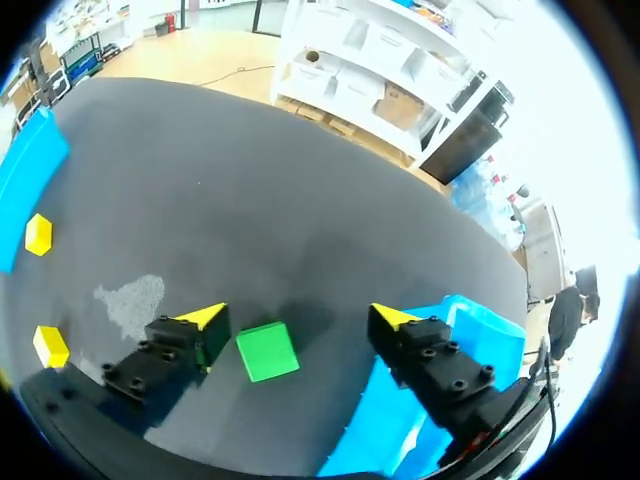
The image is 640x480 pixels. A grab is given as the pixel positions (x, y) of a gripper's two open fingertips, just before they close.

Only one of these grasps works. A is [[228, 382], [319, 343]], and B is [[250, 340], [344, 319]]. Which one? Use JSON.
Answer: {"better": "A", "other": "finger_hits_object"}

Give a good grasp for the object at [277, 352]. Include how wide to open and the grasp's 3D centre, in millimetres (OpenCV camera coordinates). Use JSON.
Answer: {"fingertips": [[228, 356], [302, 336]], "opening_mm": 52, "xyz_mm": [-27, 75, 123]}

